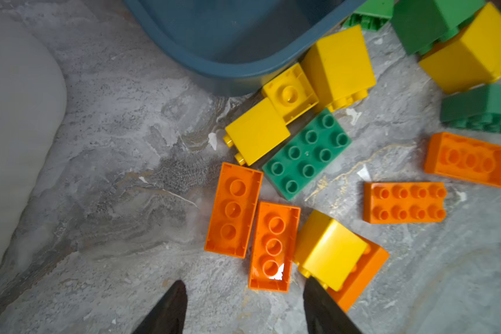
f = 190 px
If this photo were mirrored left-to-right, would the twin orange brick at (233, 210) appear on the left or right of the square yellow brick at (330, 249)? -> right
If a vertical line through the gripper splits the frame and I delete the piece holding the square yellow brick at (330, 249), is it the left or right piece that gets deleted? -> right
